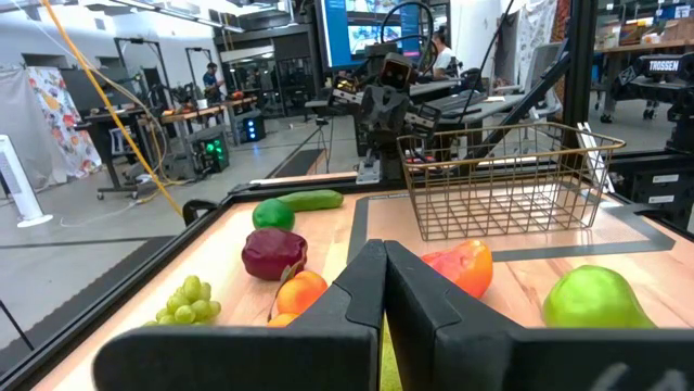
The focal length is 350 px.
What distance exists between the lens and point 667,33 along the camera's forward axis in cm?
388.3

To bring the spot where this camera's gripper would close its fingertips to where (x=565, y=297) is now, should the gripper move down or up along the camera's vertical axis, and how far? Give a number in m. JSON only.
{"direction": "down", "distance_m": 0.060}

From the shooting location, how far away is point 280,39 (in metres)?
5.608

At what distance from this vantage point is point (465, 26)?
503.9cm

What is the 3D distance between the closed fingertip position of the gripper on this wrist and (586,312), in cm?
24.1

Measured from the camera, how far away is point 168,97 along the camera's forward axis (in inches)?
199.20

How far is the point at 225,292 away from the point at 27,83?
6342 millimetres

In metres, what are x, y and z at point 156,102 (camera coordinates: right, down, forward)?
(-2.475, -1.229, 4.468)

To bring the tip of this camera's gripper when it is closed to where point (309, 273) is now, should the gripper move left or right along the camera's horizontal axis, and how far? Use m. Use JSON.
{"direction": "left", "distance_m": 0.052}

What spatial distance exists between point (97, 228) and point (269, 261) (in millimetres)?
3565

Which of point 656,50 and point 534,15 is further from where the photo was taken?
point 534,15

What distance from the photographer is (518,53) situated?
17.315 ft

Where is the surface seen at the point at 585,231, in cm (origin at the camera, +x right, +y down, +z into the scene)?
(33.1, 4.7, 49.0)

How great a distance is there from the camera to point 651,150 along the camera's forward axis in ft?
2.433

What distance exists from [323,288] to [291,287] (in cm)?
3.2

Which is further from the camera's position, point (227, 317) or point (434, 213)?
point (434, 213)

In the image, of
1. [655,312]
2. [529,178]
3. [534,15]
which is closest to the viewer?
[655,312]

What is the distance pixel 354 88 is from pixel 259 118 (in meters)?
5.882

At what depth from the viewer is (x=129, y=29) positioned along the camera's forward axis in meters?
5.122

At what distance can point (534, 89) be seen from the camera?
2.220ft

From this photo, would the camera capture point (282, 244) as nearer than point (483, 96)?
Yes

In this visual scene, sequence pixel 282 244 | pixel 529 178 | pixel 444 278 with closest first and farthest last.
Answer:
pixel 444 278 → pixel 282 244 → pixel 529 178

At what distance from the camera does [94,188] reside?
472.1cm

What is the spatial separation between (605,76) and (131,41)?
21.328 feet

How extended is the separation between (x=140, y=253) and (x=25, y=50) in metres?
4.426

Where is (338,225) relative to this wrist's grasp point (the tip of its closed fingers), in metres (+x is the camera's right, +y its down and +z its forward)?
(-0.029, 0.027, 0.499)

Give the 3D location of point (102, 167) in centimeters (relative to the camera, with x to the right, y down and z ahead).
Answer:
(-411.7, -51.4, 579.1)
